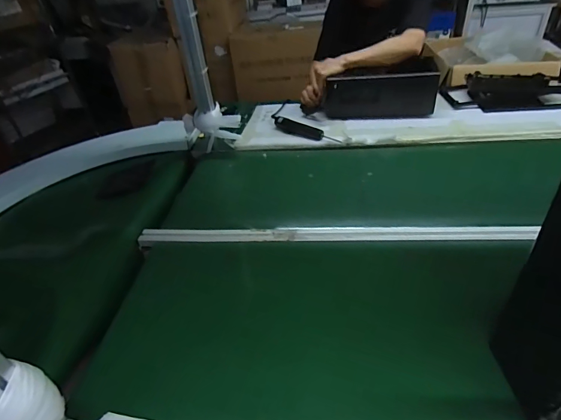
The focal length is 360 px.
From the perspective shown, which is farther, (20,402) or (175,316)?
(175,316)

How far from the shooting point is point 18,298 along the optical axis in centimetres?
68.1

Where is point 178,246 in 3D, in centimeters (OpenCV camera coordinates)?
(-21.9, 8.0, 77.4)

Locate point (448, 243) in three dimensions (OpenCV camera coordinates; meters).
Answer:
(0.330, 0.066, 0.708)

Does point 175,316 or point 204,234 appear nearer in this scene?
point 175,316

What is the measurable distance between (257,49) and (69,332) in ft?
6.653

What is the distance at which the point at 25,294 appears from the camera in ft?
2.274

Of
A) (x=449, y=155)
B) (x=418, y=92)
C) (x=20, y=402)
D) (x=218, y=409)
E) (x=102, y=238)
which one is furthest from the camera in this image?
(x=418, y=92)

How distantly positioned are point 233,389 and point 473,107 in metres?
1.174

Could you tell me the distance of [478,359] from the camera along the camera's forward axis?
0.654 meters

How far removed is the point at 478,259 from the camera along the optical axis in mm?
678

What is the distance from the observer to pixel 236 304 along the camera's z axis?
74.8cm

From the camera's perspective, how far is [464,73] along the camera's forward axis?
1.408 m

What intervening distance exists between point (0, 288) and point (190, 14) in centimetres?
76.4

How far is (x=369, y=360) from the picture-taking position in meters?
0.743

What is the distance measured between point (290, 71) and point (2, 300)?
1.982 m

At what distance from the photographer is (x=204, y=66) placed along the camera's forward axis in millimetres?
1025

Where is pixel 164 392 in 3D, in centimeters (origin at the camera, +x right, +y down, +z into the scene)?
(-20.9, 33.0, 63.8)

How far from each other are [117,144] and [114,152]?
0.103 feet

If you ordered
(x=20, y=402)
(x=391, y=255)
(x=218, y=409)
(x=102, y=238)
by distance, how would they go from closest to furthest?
(x=20, y=402)
(x=218, y=409)
(x=391, y=255)
(x=102, y=238)

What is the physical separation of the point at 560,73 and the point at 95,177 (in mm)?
1695

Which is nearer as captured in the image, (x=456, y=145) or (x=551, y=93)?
(x=456, y=145)

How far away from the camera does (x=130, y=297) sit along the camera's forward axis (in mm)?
704
